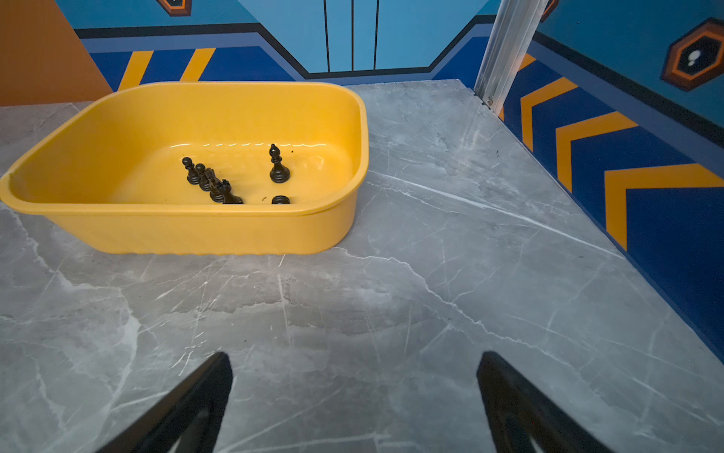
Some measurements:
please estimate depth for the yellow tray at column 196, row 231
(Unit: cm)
Roughly 16.9 centimetres.
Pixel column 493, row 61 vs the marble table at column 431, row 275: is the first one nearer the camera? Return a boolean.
false
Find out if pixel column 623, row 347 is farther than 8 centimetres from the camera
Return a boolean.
true
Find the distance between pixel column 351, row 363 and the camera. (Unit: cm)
Depth: 15.8 centimetres.
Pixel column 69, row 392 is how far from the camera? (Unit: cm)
Estimated at 14.8 centimetres.
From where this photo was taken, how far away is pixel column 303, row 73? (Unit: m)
Maybe 0.396 metres.
